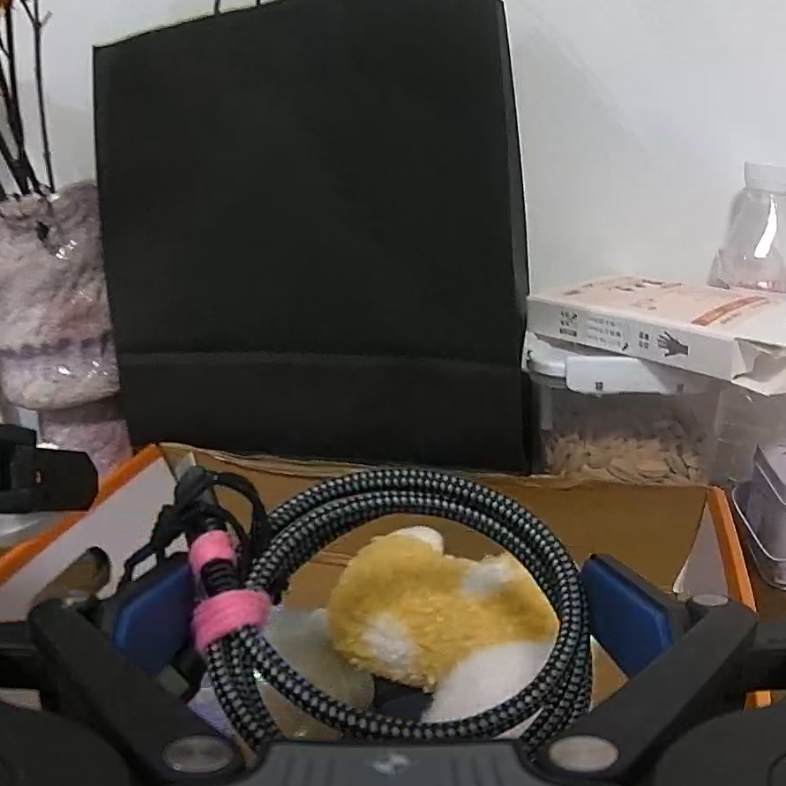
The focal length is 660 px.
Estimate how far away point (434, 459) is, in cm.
35.3
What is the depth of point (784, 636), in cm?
7.9
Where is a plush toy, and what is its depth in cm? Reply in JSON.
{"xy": [414, 612], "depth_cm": 22.6}
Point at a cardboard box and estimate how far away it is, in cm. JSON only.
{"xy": [752, 341], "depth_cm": 25.7}
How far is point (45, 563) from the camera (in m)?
0.293
